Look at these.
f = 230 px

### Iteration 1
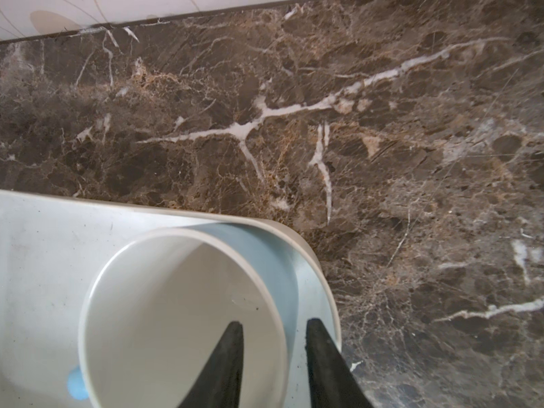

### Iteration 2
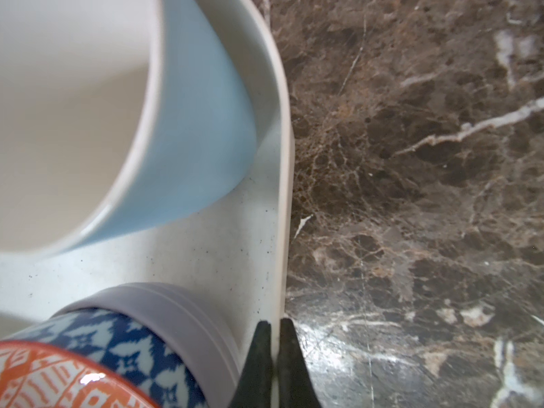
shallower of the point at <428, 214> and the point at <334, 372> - The point at <428, 214>
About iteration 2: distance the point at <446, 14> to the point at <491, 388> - 0.199 meters
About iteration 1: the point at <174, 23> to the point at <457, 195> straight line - 0.265 meters
